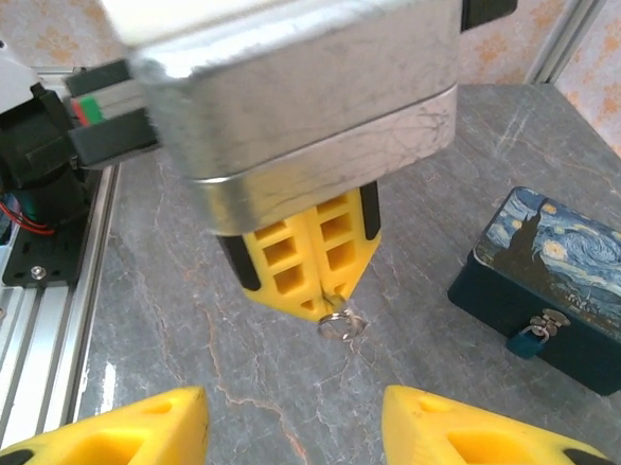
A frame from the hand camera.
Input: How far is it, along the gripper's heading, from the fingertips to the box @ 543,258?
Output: about 26.6 cm
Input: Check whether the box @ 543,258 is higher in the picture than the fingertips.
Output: yes
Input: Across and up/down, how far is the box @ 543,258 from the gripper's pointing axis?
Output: right by 22.7 cm, down by 9.9 cm
